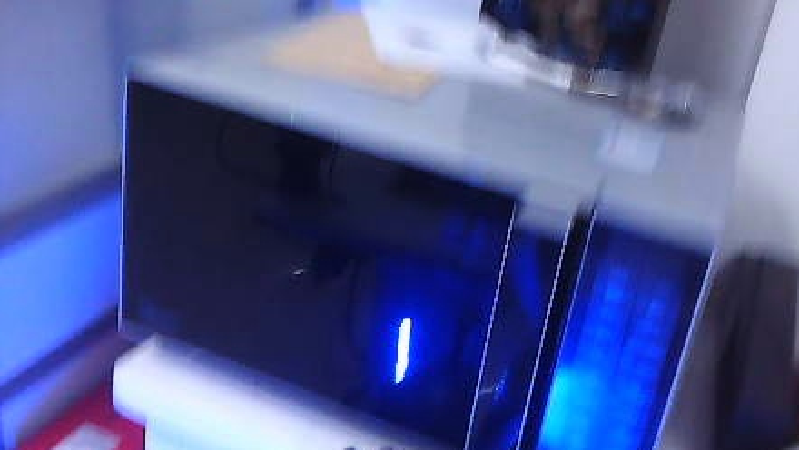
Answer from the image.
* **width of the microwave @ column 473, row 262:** 28.1 cm
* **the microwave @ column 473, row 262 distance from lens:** 57.4 cm
